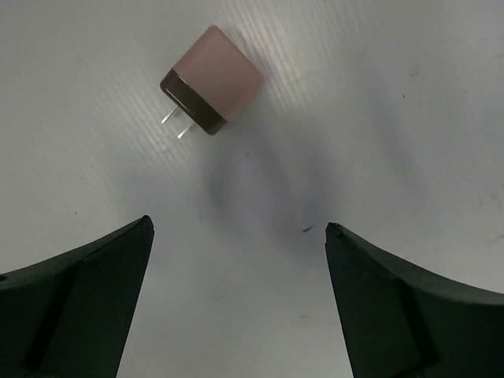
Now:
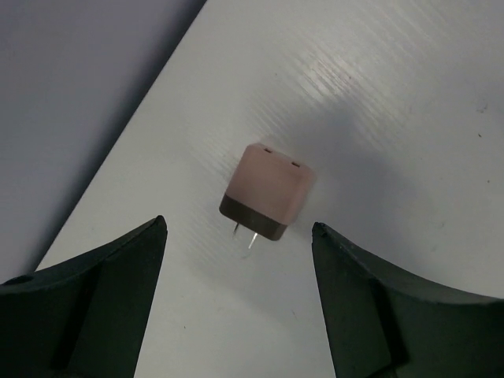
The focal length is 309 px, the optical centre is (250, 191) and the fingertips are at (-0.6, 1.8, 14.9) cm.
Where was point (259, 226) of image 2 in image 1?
[201, 112]
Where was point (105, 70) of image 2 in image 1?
out of view
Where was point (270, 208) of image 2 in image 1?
[217, 97]
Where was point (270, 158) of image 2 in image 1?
[231, 48]
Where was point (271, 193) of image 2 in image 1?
[222, 83]
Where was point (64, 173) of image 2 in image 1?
out of view
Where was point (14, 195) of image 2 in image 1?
out of view
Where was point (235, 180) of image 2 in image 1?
[189, 57]
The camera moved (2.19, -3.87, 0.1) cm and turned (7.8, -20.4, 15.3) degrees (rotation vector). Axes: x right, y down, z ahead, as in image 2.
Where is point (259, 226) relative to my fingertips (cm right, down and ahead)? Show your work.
Match in image 1: (201, 112)
Lens distortion: small
Without the rotation = (201, 112) rotated by (-7.8, 20.4, -15.3) degrees = (298, 156)
Disparity in y = 156 − 226 = -70 px
Pixels from centre = 156 − 191 = -35 px
Depth = (focal length × move down − pixels from centre × move ahead) ÷ disparity = (309 × (-3.87) − (-35) × 0.1) ÷ (-70) = (-1195.83 − (-3.5)) ÷ (-70) = -1192.33 ÷ (-70) = 17.0 cm
Right of the camera = (x − centre x) × depth ÷ focal length = (259 − 250) × 17.0 ÷ 309 = 0.5 cm
Down from the camera = (y − centre y) × depth ÷ focal length = (226 − 191) × 17.0 ÷ 309 = 1.9 cm
Offset = (right, down, depth) − fingertips = (0.5, 1.9, 17.0) − (-0.6, 1.8, 14.9) = (1.1, 0.1, 2.1) cm
Between the fingers? maybe
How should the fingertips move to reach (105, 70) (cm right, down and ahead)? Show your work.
Match in image 1: out of view, so can't triangulate
Depth ≈ 18.3 cm
Right of the camera = (x − centre x) × depth ÷ focal length = (105 − 250) × 18.3 ÷ 309 = -8.6 cm
Down from the camera = (y − centre y) × depth ÷ focal length = (70 − 191) × 18.3 ÷ 309 = -7.2 cm
Offset = (right, down, depth) − fingertips = (-8.6, -7.2, 18.3) − (-0.6, 1.8, 14.9) = (-8.0, -9.0, 3.4) cm
Between the fingers? no
